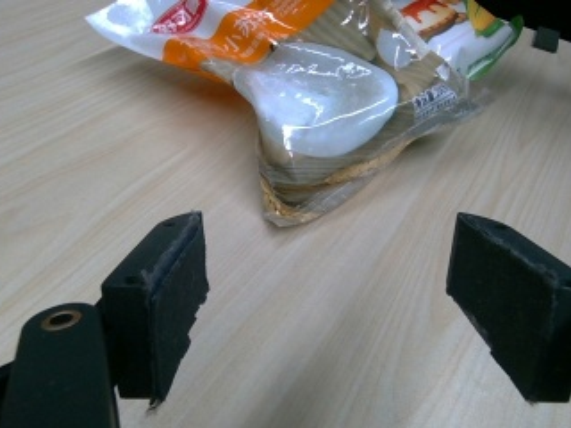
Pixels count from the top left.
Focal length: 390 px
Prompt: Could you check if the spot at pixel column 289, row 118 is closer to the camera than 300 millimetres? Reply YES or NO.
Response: YES

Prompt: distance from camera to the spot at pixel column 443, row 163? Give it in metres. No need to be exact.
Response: 0.23 metres, roughly.

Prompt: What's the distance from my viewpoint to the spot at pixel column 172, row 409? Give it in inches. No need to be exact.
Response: 5 inches or so.

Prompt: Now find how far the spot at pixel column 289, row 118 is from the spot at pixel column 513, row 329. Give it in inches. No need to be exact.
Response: It comes to 6 inches.

